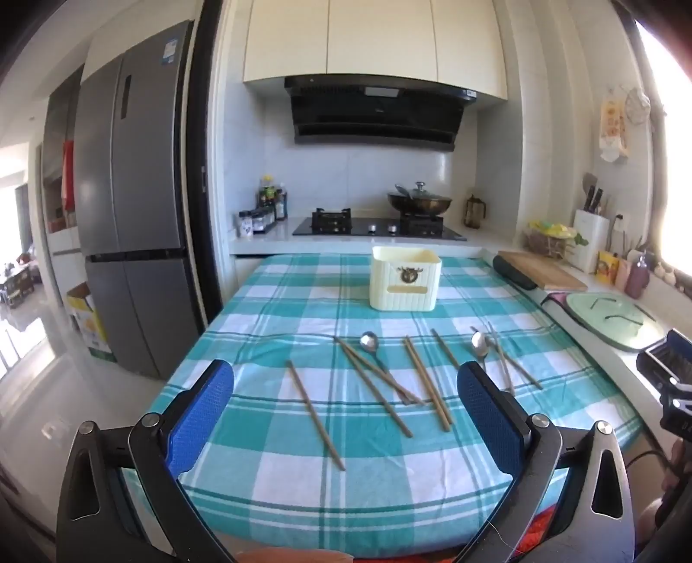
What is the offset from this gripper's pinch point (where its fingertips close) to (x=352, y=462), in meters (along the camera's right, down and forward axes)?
(0.011, 0.175, 0.139)

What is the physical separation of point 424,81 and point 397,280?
968mm

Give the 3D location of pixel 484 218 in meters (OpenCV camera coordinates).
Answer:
(0.786, -0.380, 1.316)

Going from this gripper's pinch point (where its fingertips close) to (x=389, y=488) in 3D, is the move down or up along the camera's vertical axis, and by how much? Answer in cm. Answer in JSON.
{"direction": "down", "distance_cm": 18.9}

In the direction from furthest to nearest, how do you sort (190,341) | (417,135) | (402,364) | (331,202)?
(331,202) → (417,135) → (190,341) → (402,364)

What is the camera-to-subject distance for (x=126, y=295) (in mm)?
1016

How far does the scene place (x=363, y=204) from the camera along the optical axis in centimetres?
146.9

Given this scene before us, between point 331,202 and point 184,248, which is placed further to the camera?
point 331,202

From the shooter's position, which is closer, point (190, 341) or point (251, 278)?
point (251, 278)

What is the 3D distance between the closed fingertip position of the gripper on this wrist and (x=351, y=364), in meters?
0.332

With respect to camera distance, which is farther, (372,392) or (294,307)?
(294,307)

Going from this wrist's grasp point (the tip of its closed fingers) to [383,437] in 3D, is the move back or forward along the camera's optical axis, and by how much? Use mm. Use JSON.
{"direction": "forward", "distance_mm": 175}

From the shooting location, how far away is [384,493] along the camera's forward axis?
22.7cm

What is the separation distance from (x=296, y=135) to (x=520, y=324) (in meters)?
1.307

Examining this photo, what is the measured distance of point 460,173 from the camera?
1372mm

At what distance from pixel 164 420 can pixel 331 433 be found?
0.294m

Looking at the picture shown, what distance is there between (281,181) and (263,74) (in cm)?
64.3

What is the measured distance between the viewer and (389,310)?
620mm

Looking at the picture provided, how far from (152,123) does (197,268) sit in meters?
0.654

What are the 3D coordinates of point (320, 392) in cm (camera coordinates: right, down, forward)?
(-3.5, 16.0, 38.4)

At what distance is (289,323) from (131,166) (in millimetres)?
1005

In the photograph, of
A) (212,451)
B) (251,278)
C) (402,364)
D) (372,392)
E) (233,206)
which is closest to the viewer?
(212,451)

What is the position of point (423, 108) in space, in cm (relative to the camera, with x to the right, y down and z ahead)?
(39.6, -89.0, 107.4)

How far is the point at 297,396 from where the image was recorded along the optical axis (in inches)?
14.72

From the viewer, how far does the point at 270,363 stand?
0.443 metres

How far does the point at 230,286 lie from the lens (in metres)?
1.009

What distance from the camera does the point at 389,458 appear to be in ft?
0.899
